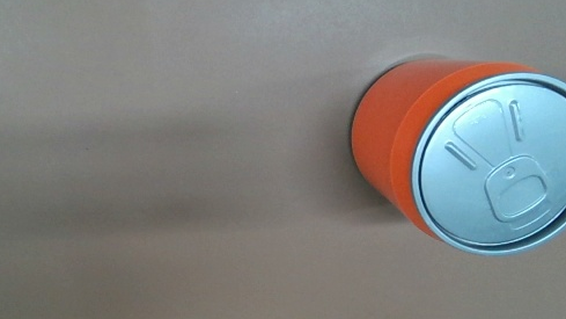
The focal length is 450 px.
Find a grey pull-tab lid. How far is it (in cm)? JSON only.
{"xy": [505, 169], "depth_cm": 38.9}
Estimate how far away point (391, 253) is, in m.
0.634
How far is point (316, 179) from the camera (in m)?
0.606
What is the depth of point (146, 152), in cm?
60.3
